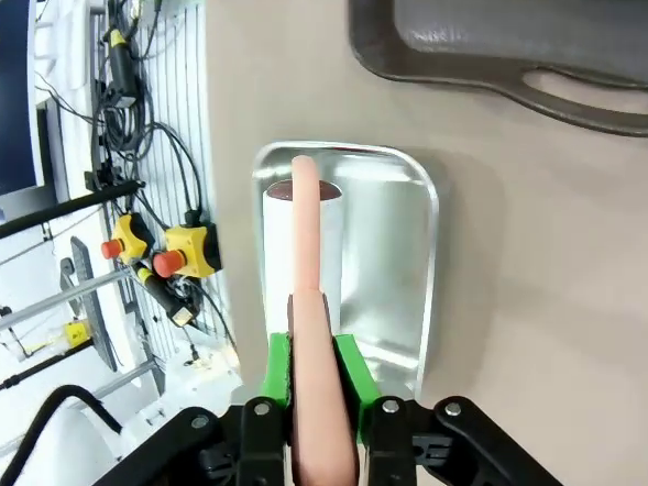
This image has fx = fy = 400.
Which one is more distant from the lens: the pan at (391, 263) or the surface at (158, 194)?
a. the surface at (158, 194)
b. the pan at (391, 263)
a
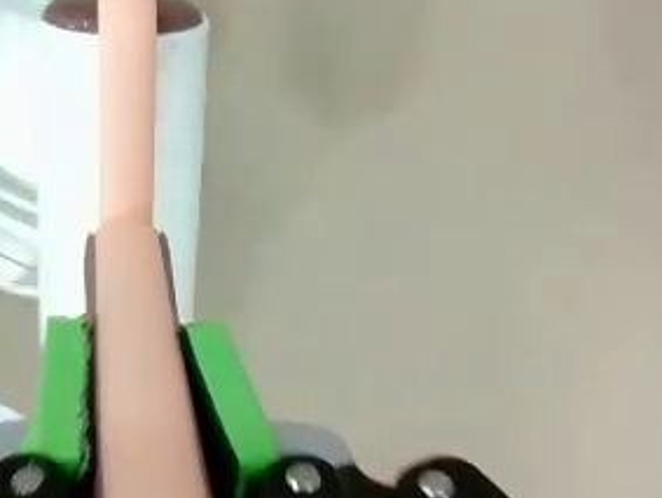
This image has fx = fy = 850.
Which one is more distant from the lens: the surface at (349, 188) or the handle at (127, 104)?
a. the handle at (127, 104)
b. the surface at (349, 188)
b
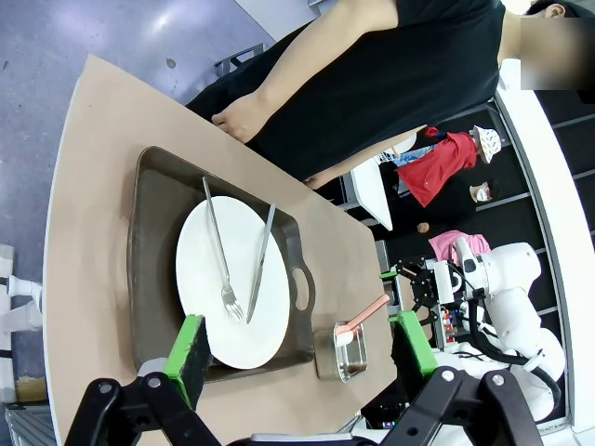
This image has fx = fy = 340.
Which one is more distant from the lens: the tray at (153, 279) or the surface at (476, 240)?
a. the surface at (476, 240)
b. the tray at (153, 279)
a
